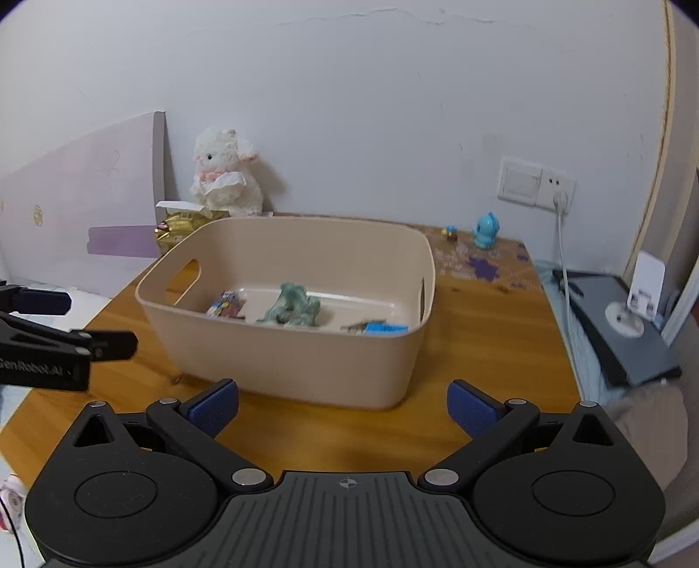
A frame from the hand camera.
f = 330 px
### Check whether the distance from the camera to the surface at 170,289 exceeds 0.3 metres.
Yes.

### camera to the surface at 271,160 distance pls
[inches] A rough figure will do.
26 inches.

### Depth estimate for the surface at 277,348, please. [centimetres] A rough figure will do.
26 centimetres.

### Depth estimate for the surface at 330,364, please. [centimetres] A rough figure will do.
26 centimetres.

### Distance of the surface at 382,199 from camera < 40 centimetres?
No.

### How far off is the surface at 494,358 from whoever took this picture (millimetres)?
372 millimetres.

